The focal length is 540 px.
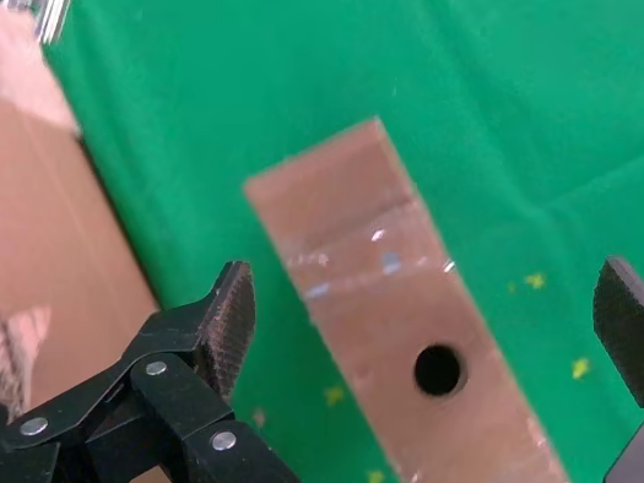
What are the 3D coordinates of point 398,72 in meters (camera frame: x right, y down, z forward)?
(0.062, -0.135, 0.425)

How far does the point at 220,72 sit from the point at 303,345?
0.733 ft

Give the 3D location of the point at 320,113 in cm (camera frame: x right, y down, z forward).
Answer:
(0.0, -10.1, 42.6)

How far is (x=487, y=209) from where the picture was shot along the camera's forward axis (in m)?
0.427

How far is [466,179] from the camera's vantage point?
0.426 metres

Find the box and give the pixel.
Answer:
(395, 302)

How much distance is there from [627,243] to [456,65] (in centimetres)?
20.9

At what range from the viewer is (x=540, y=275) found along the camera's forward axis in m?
0.430

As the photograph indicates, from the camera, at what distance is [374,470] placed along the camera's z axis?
0.442 meters

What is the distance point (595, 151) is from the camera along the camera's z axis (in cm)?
42.4

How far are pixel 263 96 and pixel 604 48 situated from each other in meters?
0.283

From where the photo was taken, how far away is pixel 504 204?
426mm

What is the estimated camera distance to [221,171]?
429mm

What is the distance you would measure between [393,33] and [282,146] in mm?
126

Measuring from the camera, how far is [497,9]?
419 mm
